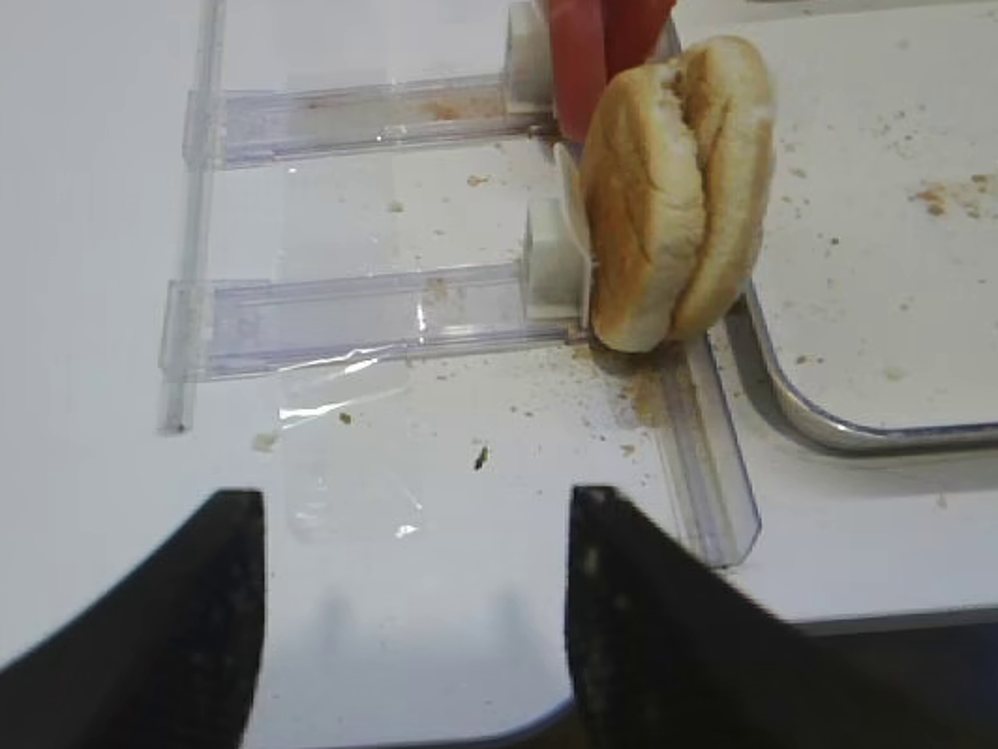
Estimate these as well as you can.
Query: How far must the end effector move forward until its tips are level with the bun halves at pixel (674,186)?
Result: The bun halves at pixel (674,186) is 144mm ahead.
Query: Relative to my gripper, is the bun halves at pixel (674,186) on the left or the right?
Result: I'd say right.
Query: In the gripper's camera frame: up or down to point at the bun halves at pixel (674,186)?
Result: Up, toward the bun halves at pixel (674,186).
